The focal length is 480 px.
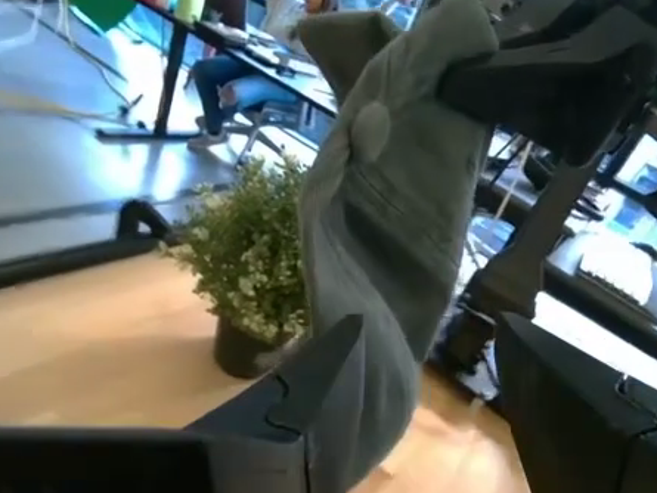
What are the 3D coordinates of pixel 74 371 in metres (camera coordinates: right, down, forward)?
(-0.221, 0.110, 0.437)

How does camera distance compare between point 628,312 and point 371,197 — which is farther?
point 628,312

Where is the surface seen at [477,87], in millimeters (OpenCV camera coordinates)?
(53, -57, 167)

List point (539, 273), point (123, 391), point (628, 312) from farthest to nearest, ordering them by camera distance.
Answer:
point (628, 312)
point (539, 273)
point (123, 391)

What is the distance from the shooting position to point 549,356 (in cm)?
7.8

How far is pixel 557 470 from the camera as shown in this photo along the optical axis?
7.1cm

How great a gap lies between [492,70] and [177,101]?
322.7 centimetres

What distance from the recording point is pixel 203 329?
53.5 centimetres

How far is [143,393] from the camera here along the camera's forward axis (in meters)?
0.44

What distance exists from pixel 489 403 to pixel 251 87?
99.14 inches

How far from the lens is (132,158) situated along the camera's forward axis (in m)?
2.73

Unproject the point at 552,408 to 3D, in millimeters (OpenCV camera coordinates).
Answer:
(36, 26, 72)

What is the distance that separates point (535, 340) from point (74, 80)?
12.486ft

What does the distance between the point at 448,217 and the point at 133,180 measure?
261.1 cm

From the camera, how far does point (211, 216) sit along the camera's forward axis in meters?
0.42

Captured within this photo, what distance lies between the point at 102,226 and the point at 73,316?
178.3 cm

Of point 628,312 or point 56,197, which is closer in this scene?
point 628,312

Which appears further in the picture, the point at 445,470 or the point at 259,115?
the point at 259,115

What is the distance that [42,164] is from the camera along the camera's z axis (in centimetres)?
234.5

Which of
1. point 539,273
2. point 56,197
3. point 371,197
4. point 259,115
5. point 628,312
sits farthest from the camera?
point 259,115

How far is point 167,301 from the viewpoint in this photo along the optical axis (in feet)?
1.82

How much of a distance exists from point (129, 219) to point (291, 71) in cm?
169.8

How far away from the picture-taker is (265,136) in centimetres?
329.0
